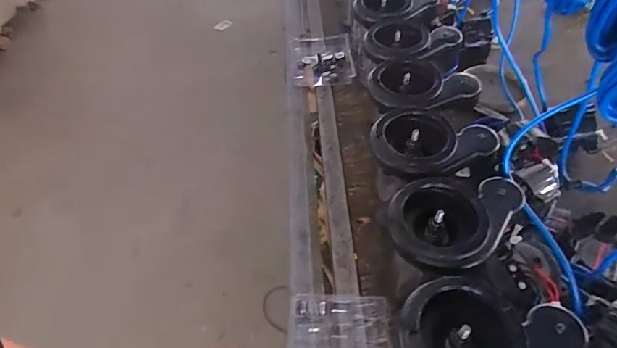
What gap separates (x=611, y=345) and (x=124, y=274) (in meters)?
1.930

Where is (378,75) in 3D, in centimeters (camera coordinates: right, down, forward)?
(11.0, -15.6, 64.4)

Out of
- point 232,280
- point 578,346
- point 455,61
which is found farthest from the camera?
point 232,280

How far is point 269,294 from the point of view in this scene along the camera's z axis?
1391mm

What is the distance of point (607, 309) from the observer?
49.8cm

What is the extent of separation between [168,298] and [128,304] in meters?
0.179

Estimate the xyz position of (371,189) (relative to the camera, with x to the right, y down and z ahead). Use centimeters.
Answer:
(11.0, 2.7, 71.8)

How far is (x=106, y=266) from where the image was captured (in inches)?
75.53

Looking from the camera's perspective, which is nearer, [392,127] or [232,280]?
[392,127]

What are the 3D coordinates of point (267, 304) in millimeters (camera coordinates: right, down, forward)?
(-139, 443, 1384)

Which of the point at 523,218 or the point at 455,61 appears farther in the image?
the point at 455,61

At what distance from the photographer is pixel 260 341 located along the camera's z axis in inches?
54.01

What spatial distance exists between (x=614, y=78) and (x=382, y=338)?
0.403 metres

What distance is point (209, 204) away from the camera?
6.045 ft

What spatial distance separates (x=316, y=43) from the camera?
1.027 m

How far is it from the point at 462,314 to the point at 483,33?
0.690 meters

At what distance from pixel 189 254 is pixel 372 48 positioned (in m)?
1.456

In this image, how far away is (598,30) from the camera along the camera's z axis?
0.459 metres

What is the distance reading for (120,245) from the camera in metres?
1.913

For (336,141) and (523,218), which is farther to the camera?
(336,141)

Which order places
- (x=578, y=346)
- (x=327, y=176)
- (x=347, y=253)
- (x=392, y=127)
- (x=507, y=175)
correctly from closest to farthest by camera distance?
(x=578, y=346) → (x=507, y=175) → (x=392, y=127) → (x=347, y=253) → (x=327, y=176)

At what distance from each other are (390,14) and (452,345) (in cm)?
61.2

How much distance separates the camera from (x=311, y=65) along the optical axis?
0.956 metres
